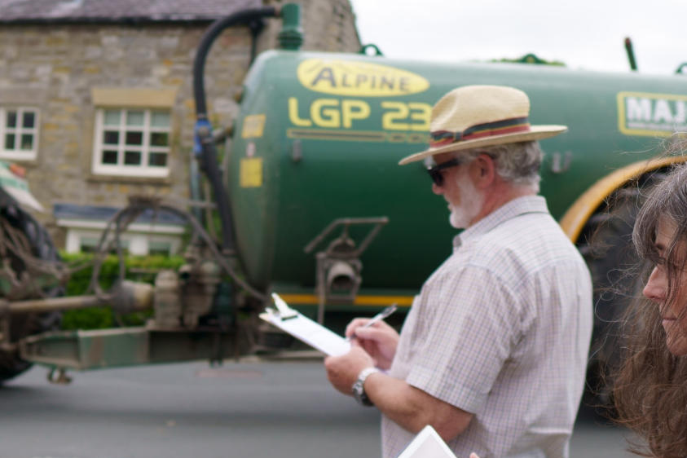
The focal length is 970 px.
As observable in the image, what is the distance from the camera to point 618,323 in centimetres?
158

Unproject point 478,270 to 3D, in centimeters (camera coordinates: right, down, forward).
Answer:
(28, 9, 204)

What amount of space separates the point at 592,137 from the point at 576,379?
178 inches

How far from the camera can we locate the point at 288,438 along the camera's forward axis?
6079 millimetres

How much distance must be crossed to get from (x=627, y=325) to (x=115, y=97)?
52.0ft

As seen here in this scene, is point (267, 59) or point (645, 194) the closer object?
point (645, 194)

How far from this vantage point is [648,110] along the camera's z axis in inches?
261

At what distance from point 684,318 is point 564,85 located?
5.49m

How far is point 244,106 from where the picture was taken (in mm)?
6452

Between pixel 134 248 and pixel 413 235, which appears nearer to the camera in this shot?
pixel 413 235

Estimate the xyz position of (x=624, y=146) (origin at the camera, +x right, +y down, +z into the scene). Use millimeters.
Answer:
(1854, -546, 6590)

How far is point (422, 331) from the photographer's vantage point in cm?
211

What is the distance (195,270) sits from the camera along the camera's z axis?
656 cm

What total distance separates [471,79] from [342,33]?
1347 centimetres

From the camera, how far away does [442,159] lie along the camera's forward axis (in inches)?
89.9

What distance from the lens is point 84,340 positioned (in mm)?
6422

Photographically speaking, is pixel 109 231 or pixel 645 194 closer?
pixel 645 194

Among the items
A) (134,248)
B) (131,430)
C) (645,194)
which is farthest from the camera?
(134,248)

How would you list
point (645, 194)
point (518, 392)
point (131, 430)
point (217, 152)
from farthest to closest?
point (217, 152) → point (131, 430) → point (518, 392) → point (645, 194)

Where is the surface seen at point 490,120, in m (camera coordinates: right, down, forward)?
(0.33, -0.25, 2.25)

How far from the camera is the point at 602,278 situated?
19.9 feet

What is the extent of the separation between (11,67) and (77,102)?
1.44 m

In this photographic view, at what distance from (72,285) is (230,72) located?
8.93m
